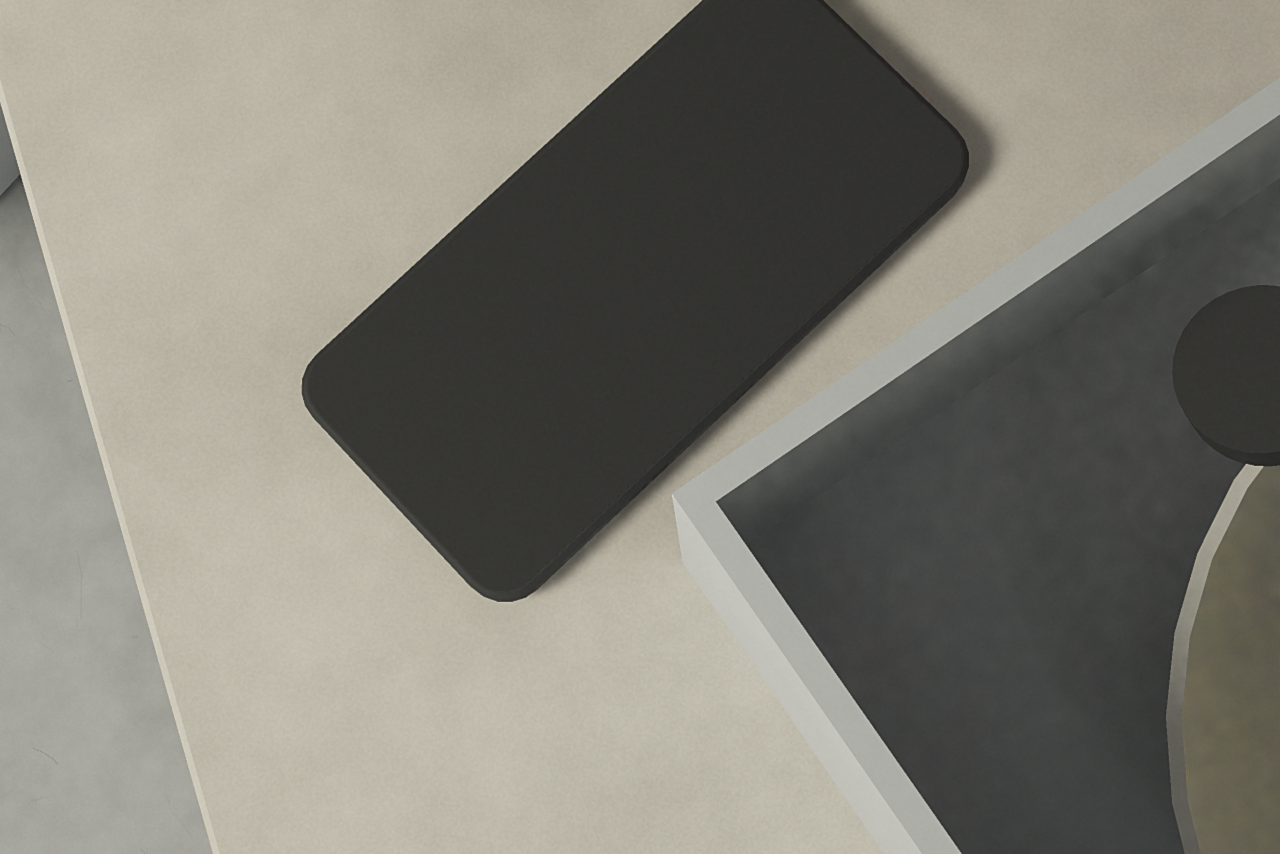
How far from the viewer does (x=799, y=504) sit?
44.1 centimetres

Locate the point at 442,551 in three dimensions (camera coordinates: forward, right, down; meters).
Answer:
(0.448, -0.046, 0.029)

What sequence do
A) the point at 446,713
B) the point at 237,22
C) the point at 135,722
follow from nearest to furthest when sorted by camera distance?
1. the point at 446,713
2. the point at 237,22
3. the point at 135,722

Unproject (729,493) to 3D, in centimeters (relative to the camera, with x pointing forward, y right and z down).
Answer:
(33.6, 1.6, 1.2)

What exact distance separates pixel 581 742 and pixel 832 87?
0.543ft

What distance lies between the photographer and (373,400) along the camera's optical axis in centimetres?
45.4

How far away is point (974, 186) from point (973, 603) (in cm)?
10.0

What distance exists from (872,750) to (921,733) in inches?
4.68

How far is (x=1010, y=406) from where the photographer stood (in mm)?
453

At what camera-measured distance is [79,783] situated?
1.349 m

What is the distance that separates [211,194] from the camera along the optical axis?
0.472 metres

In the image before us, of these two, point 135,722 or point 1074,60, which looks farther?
point 135,722

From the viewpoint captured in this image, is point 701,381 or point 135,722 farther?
point 135,722

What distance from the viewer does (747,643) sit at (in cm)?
41.4

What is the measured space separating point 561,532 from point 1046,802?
12.6 centimetres

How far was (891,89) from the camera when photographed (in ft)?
1.514

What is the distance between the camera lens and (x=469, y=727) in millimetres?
448

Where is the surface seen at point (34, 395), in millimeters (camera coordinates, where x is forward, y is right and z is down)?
(1397, -436, -23)

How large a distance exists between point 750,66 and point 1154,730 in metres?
0.181

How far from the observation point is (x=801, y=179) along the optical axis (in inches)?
18.06

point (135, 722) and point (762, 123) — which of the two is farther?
point (135, 722)

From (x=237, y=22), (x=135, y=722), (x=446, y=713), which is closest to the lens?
(x=446, y=713)
